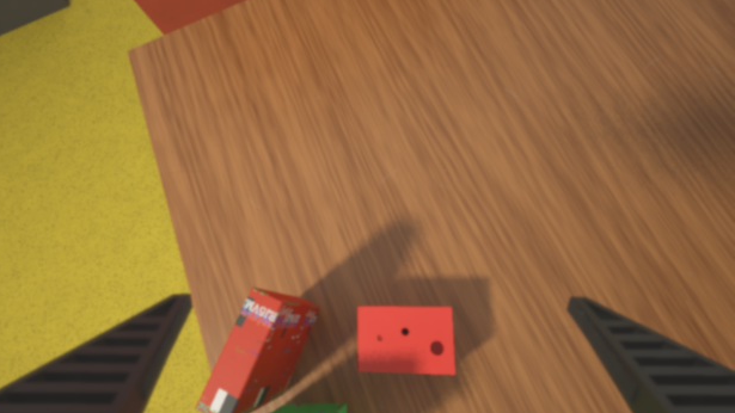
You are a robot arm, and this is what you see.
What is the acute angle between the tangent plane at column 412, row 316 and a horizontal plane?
~0°

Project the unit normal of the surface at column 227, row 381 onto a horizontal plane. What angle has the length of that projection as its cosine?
~90°

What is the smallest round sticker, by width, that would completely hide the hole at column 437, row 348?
~0.9 centimeters

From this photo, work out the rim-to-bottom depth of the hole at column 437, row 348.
~1.0 centimeters

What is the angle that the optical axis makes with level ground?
~74°

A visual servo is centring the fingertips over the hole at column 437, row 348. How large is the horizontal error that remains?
~3.2 centimeters

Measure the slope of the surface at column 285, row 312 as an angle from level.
~89°

